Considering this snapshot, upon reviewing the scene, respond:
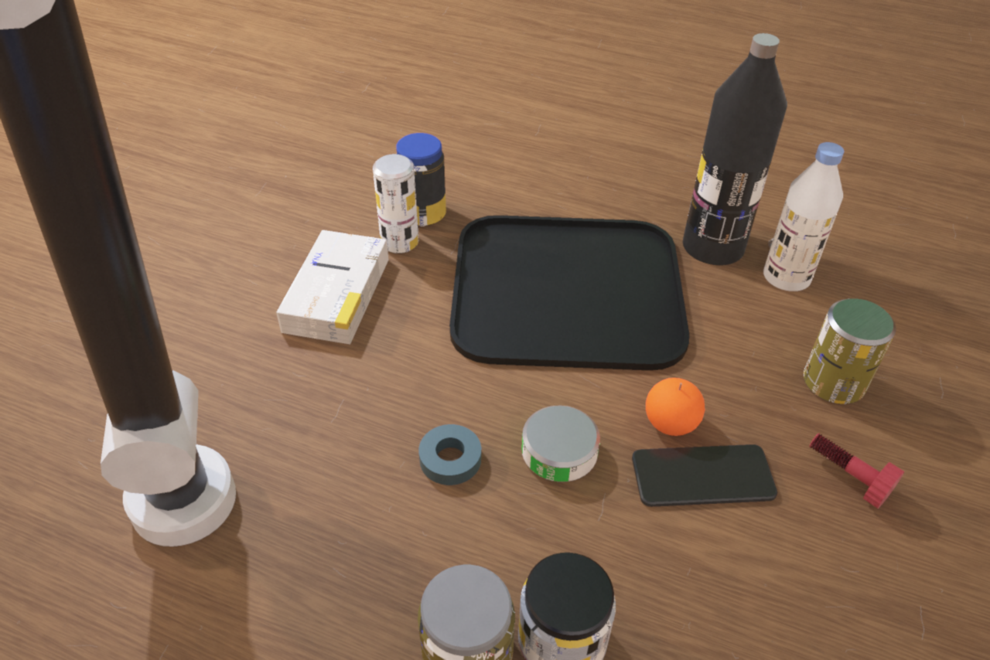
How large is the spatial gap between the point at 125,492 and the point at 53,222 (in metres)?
0.372

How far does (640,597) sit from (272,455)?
426mm

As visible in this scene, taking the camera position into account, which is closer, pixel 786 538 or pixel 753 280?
pixel 786 538

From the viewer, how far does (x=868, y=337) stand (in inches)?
36.98

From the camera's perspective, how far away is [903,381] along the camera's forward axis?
1041mm

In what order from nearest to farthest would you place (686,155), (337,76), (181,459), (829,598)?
(181,459) < (829,598) < (686,155) < (337,76)

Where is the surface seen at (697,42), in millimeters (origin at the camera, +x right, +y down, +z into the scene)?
(386, -550, 1633)

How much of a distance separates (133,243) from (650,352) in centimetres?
63.2

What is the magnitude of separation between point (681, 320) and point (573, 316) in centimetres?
13.8

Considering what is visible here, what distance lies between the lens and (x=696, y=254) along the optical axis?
1.188m

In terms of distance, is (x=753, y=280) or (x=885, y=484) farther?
(x=753, y=280)

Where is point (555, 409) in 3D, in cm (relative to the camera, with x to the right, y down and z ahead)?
(6.8, 8.9, 95.9)

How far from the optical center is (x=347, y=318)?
1051 millimetres

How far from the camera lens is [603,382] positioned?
1.034m

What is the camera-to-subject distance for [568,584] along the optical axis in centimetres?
74.6

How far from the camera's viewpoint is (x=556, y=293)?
3.733 ft

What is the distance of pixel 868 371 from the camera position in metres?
0.970
